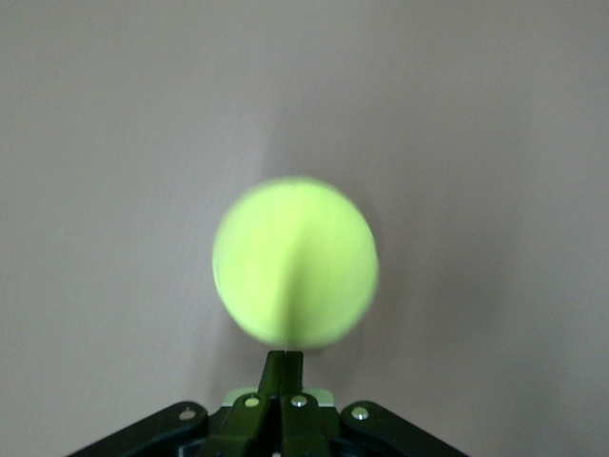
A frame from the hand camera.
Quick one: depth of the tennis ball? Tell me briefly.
Approximately 0.160 m.

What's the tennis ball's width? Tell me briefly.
Just about 0.076 m.

